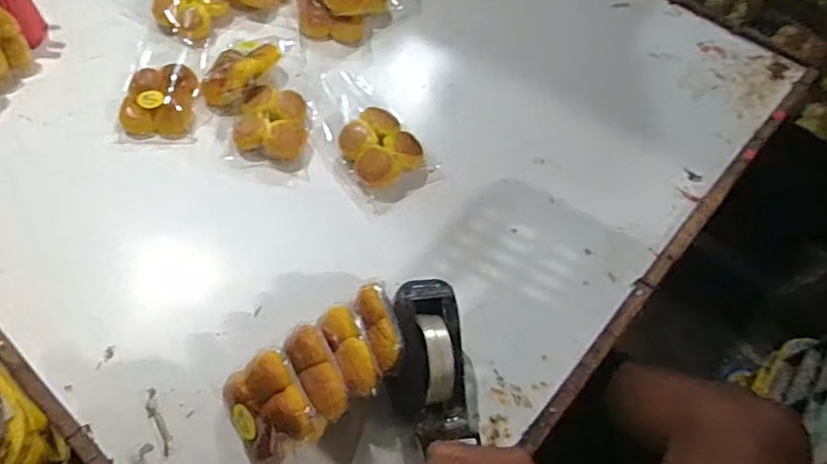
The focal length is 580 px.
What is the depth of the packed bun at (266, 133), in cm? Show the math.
Endpoints: (271, 86), (271, 165)
Physical size: about 11.8 cm
Size in pixels = 165 - 86 = 79 px
Distance from the camera = focal length * physical size / size in pixels = 580 * 11.8 / 79 = 86.6 cm
